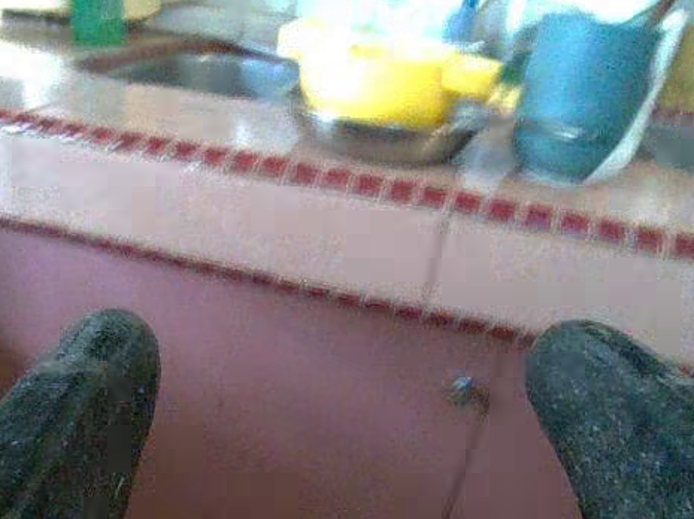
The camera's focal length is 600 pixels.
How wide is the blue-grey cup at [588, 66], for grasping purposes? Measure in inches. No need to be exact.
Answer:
Approx. 3 in
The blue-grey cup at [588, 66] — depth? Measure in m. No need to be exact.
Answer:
Approx. 0.36 m
